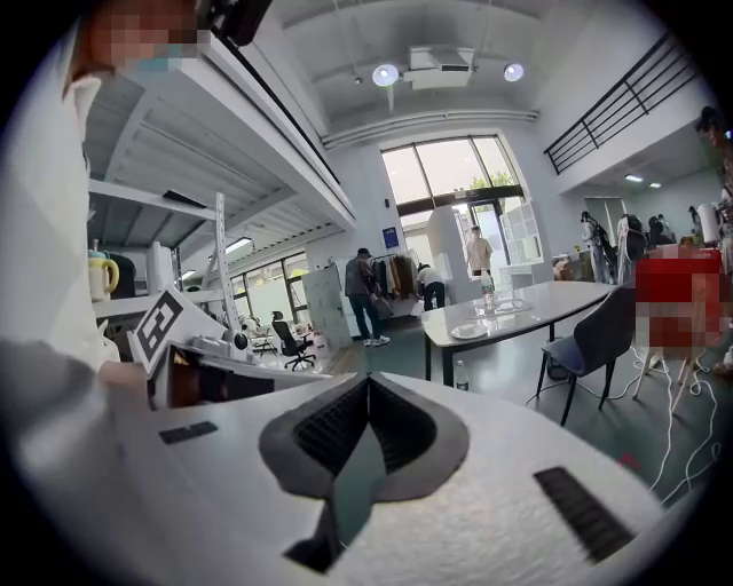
[request] Which has the lower depth value, point [233, 227] or point [330, 156]? Answer in a sentence.
[reply] In this photo, of point [233, 227] and point [330, 156], the one closer to the camera is point [233, 227].
[request] Distance of point [290, 270] from the lens? Answer in a sentence.
[reply] Looking through the camera, point [290, 270] is about 14.9 ft away.
[request] What's the range from the camera to point [504, 365]? Answer in a sentence.
[reply] From the viewpoint of this photo, point [504, 365] is 4.5 ft away.
[request] How far from the camera would you say point [526, 284] is? Answer in a sentence.
[reply] Looking through the camera, point [526, 284] is about 8.6 ft away.
[request] Could you estimate how far point [419, 198] is from the camera? Answer in a sentence.
[reply] The z-distance from the camera to point [419, 198] is 12.8 ft.
[request] Camera distance of point [521, 246]? Answer in a sentence.
[reply] The depth of point [521, 246] is 9.3 ft.
[request] Give an estimate of the distance between point [504, 365] and point [290, 270]. Answer in a sentence.
[reply] As the crow flies, point [504, 365] to point [290, 270] is 16.1 ft.
